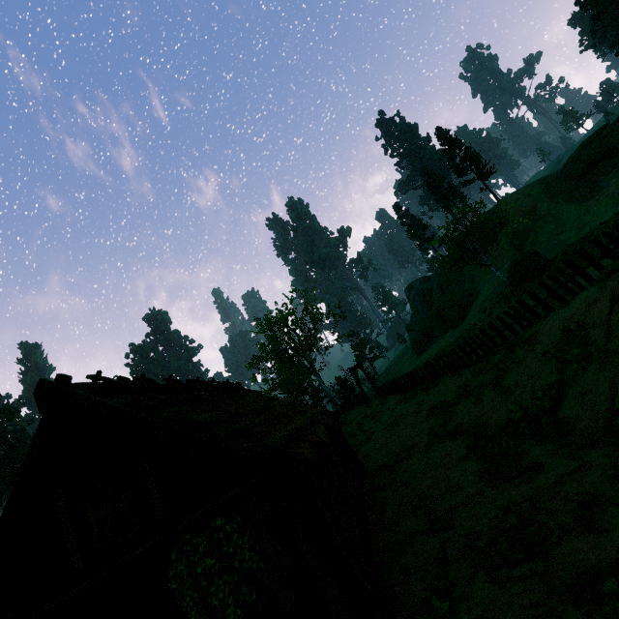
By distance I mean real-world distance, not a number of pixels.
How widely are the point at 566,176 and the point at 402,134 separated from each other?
45741mm

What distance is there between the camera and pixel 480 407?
45.3 ft

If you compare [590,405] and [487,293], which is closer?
[590,405]

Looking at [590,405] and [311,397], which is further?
[311,397]

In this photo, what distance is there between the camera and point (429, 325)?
4731 cm

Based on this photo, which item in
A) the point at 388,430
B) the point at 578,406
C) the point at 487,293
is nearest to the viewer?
the point at 578,406

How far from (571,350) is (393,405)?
48.4 ft

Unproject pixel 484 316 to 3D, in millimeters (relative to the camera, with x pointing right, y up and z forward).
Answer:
(18667, -776, 33094)

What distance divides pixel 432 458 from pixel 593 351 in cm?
702

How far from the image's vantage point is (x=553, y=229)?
36.5 m

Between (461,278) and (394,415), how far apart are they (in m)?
38.3

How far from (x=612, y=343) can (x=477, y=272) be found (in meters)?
43.8

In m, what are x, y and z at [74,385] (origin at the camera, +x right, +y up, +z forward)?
(-5.86, -1.90, 7.73)

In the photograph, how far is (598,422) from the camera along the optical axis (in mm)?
8000

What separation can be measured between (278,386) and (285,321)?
86.9 feet

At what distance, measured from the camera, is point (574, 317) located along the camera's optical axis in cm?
1041

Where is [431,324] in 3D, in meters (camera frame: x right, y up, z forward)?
(18.68, -2.29, 47.25)

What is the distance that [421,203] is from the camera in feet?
254

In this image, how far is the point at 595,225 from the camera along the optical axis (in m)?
29.7

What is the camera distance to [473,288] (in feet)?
151

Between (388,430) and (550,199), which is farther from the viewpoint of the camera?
(550,199)

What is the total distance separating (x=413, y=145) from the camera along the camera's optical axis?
74.1 meters

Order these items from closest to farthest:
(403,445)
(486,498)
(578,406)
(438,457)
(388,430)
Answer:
1. (486,498)
2. (578,406)
3. (438,457)
4. (403,445)
5. (388,430)
